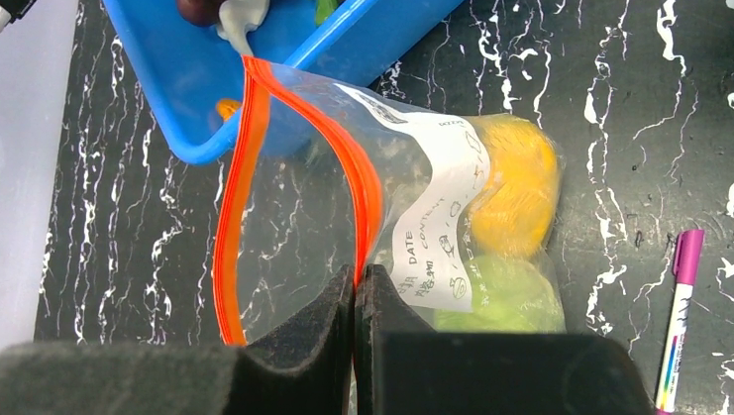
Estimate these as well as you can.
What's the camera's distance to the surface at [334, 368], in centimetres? 8.7 centimetres
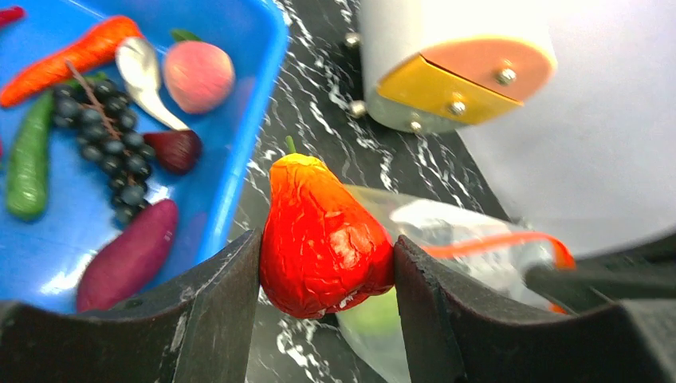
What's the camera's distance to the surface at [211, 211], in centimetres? 27.1 centimetres
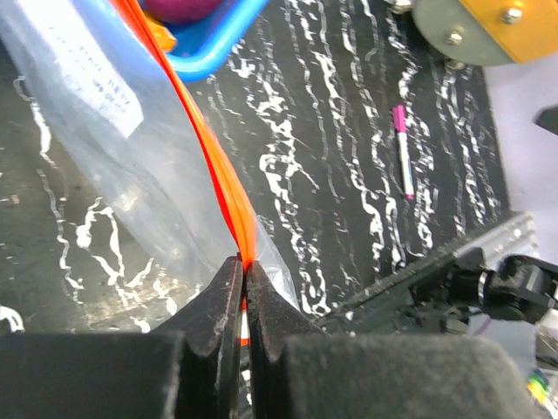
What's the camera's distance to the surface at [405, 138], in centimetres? 59.8 centimetres
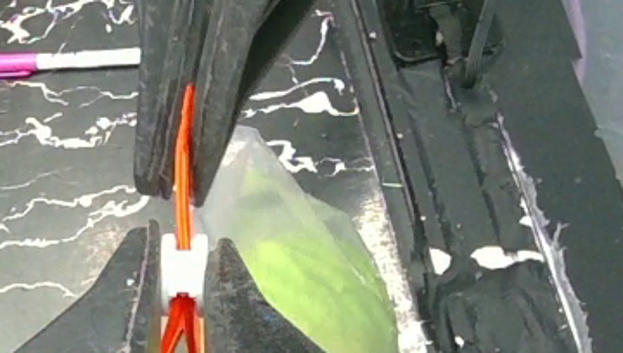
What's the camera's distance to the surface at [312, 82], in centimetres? 48.2 centimetres
